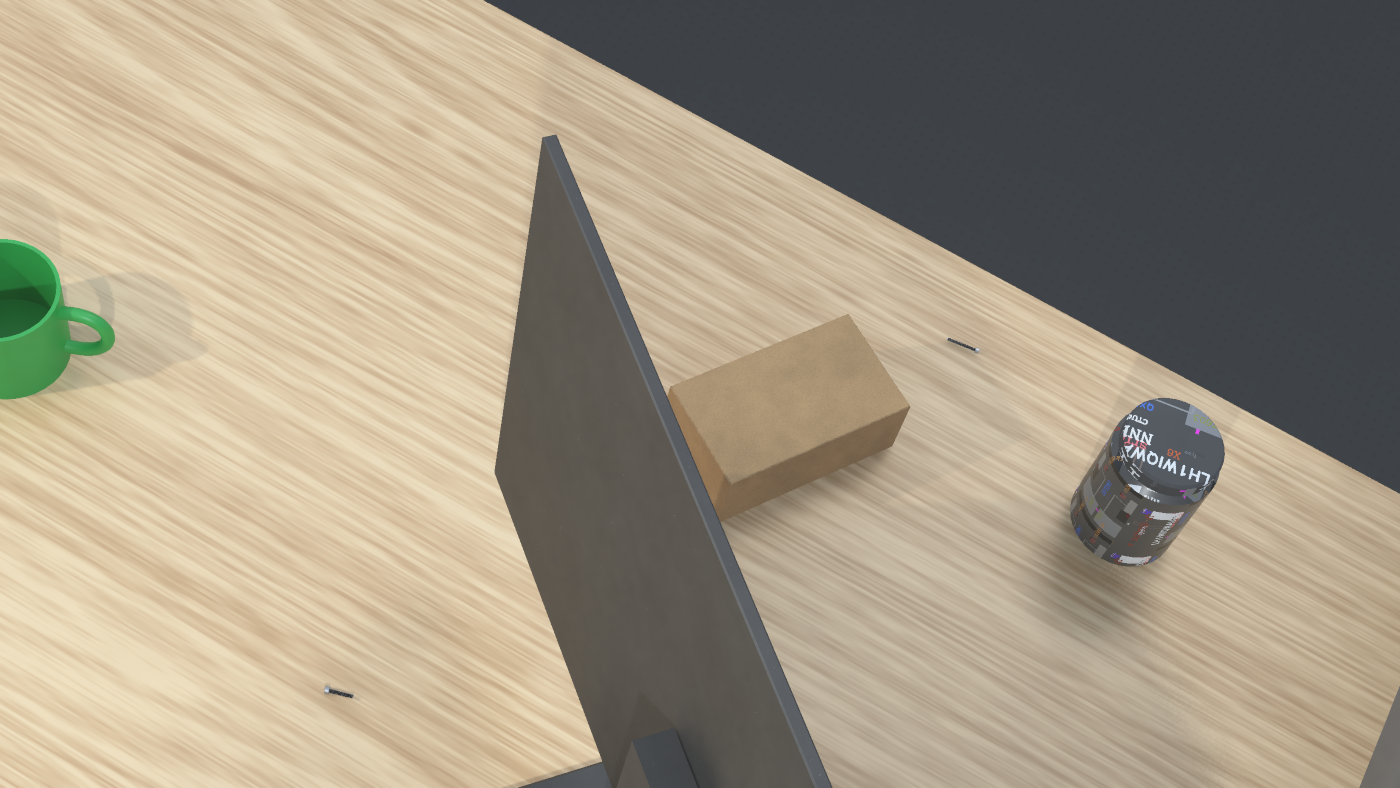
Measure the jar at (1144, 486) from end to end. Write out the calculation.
Actual span ≈ 13.8 cm
Endpoints: (1098, 556), (1197, 408)
Span in pixels = sqrt((1197 - 1098)^2 + (556 - 408)^2) = 178 px
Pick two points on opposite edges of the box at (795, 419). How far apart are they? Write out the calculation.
Actual span ≈ 10.4 cm
Endpoints: (765, 348), (820, 476)
Span in pixels = sqrt((820 - 765)^2 + (476 - 348)^2) = 139 px
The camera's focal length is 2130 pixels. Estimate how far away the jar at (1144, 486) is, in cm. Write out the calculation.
Distance = focal length * actual span / span in pixels = 2130 * 13.8 / 178 = 165.1 cm
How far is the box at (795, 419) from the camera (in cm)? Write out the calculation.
Distance = focal length * actual span / span in pixels = 2130 * 10.4 / 139 = 159.4 cm
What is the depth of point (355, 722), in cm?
144.8
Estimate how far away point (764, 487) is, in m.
1.56
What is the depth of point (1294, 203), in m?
2.89
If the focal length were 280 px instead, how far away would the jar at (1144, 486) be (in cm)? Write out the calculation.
Distance = focal length * actual span / span in pixels = 280 * 13.8 / 178 = 21.7 cm
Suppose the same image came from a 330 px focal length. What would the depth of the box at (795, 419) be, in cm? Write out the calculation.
Distance = focal length * actual span / span in pixels = 330 * 10.4 / 139 = 24.7 cm
